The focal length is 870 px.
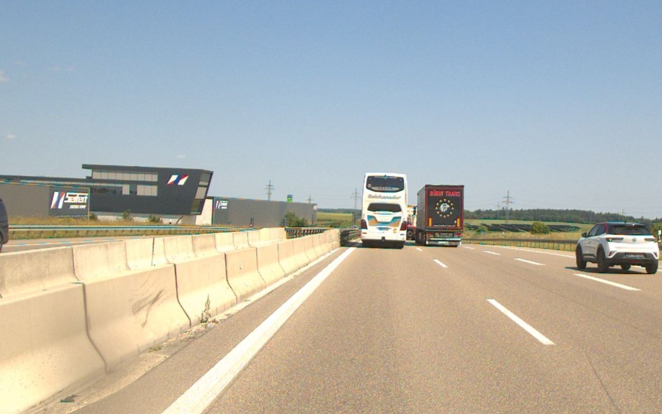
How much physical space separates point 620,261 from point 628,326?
1337 cm

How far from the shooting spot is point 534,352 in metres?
9.99

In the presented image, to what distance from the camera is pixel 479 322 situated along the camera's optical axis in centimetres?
1280

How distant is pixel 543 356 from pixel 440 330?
2.47 m

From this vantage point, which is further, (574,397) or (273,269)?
(273,269)

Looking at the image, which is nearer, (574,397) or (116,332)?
(574,397)

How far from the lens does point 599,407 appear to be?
6919 millimetres

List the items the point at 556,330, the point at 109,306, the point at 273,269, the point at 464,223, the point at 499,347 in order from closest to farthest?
the point at 109,306 < the point at 499,347 < the point at 556,330 < the point at 273,269 < the point at 464,223

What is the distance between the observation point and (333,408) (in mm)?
7020

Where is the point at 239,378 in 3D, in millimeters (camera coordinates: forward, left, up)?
(8333, 859, -1548)

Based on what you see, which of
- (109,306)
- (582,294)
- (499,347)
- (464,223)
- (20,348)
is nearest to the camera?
(20,348)

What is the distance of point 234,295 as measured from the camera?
1533cm

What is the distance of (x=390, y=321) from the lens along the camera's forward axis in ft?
42.3

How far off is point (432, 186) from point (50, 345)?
4975 cm

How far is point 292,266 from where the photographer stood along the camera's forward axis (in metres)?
24.3

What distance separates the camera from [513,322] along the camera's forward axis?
12.8 m

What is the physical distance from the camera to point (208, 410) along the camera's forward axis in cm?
700

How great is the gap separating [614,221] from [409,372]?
765 inches

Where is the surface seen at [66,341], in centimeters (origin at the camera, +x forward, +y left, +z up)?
(797, 235, -115)

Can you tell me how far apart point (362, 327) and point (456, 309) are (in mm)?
3065

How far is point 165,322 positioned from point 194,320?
1232 mm

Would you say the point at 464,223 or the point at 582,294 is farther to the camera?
the point at 464,223

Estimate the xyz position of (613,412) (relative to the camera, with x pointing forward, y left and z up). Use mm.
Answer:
(6824, -2272, -1579)
